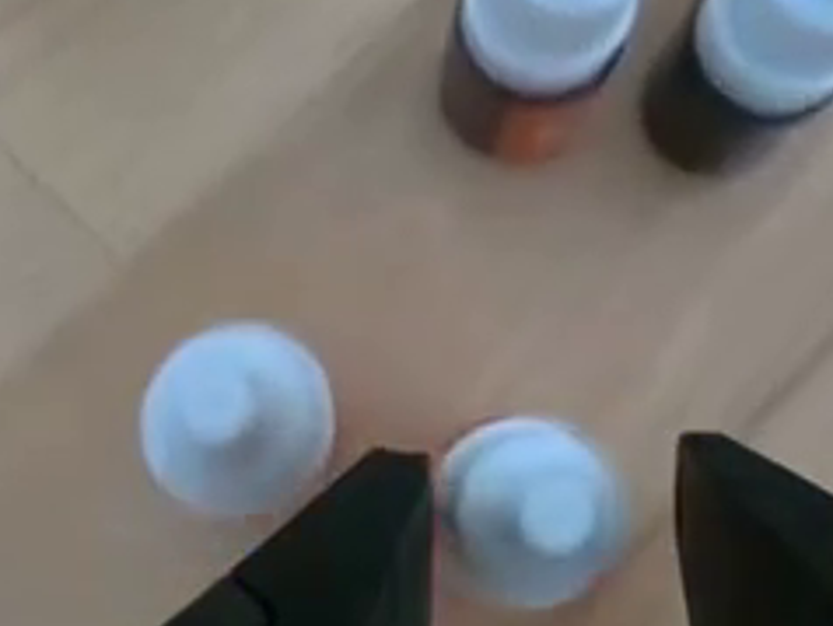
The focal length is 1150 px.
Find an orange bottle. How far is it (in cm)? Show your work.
Position in the image: (533, 515)
Endpoints: (535, 417), (535, 610)
Span in the image = 610 - 417 = 193 px
True span ≈ 2.0 cm
Depth = focal length · true span / span in the image = 1150 · 2.0 / 193 = 11.9 cm
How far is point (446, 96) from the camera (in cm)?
14.2
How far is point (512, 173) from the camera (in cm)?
14.4
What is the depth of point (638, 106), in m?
0.146
